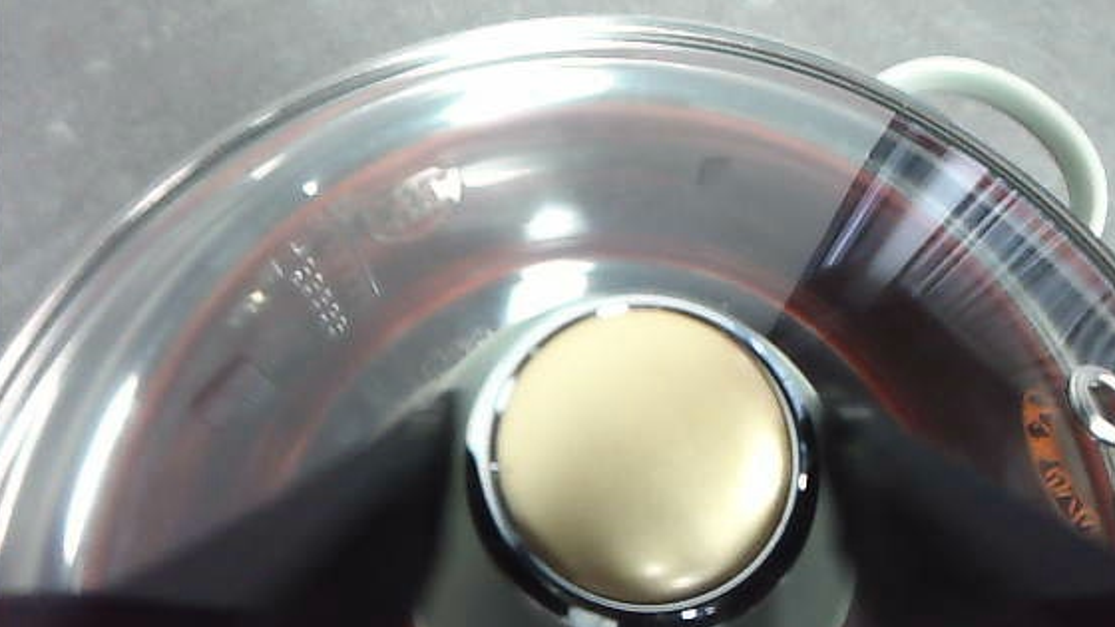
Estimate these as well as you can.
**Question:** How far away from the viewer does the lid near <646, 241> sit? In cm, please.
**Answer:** The camera is 22.5 cm from the lid near <646, 241>.

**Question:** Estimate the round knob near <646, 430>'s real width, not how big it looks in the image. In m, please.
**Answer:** The round knob near <646, 430>: about 0.040 m.

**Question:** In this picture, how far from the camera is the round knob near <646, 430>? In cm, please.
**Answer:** Looks like 12.3 cm.

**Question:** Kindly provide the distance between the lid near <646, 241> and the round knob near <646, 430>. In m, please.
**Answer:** Estimated: 0.105 m.

